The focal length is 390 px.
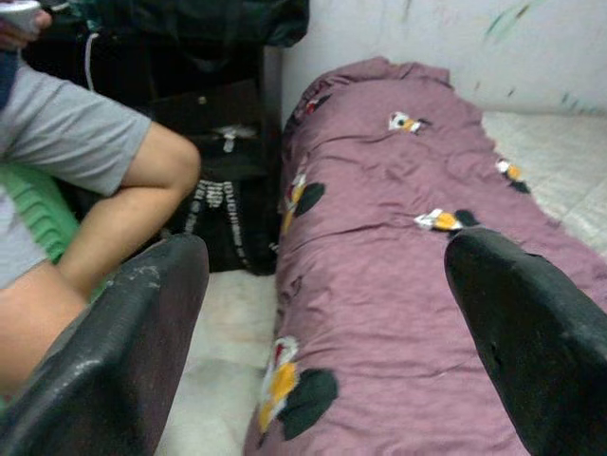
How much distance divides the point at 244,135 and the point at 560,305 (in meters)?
1.096

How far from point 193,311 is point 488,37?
57.78 inches

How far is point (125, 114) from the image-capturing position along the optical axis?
74.6 centimetres

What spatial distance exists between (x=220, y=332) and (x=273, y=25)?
0.784m

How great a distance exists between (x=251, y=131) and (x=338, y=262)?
0.591 m

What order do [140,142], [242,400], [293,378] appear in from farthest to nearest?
[242,400], [140,142], [293,378]

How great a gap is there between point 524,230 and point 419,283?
28.1cm

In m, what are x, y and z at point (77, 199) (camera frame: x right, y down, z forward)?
(-0.463, -0.058, 0.787)

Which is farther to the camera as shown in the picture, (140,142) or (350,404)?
(140,142)

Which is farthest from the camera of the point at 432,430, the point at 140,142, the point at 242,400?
the point at 242,400

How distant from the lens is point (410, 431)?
1.368ft

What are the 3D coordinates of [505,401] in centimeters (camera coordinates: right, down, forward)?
(4.0, 3.5, 7.7)

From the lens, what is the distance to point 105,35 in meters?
0.936

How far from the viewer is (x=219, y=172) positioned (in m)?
1.086

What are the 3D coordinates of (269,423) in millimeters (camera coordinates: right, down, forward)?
(-46, 265, 521)

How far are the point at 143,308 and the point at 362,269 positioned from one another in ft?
1.919

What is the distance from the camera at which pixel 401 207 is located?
2.588ft

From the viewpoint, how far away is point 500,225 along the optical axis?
0.744m

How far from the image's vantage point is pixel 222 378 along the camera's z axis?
3.060ft

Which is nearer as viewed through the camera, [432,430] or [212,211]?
[432,430]

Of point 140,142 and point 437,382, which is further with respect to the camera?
point 140,142

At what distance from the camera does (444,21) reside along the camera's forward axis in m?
1.232

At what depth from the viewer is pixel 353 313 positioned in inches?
21.94
